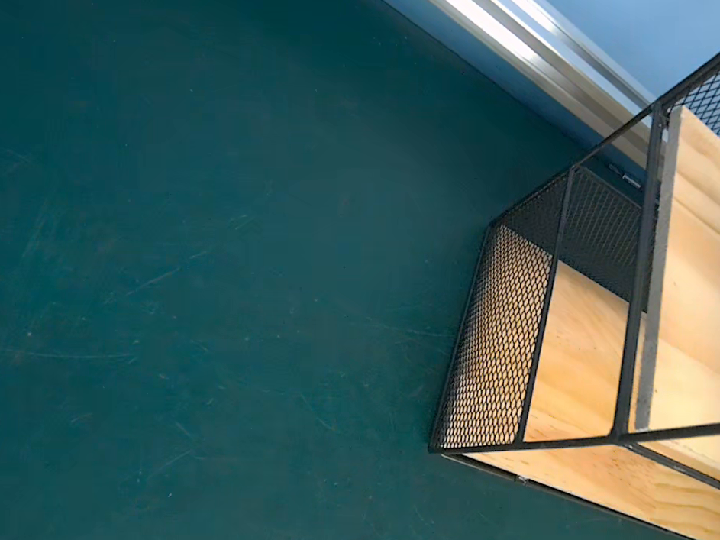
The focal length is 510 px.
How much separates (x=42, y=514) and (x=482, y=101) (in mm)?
330

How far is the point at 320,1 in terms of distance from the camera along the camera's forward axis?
13.98 inches

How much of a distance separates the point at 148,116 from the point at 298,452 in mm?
185

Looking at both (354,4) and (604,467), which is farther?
(354,4)

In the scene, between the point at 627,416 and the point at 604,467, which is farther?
the point at 604,467

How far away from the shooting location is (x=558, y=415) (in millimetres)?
326

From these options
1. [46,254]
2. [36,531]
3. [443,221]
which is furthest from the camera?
[443,221]

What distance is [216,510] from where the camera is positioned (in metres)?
0.277

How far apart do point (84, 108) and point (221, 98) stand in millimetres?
63

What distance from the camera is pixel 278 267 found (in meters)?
0.310

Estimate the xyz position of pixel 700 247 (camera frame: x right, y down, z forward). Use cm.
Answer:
(14.2, -0.9, 18.6)

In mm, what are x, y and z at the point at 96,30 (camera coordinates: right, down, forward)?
(-129, -117, 317)

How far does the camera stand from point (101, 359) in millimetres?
281

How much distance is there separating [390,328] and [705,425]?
0.194 m

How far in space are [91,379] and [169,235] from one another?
7.2 cm

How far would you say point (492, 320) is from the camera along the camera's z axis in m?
0.298

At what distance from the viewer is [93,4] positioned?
1.047ft

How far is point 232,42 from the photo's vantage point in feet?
1.094

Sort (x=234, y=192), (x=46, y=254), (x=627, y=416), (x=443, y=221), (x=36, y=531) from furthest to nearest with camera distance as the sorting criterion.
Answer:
(x=443, y=221), (x=234, y=192), (x=46, y=254), (x=36, y=531), (x=627, y=416)

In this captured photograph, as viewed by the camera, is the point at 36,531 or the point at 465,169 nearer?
the point at 36,531

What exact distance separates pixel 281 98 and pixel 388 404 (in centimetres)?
18.3

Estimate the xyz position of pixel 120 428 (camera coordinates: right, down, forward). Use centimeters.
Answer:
(-10.5, 6.9, 27.6)

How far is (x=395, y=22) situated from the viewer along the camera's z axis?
0.368 metres
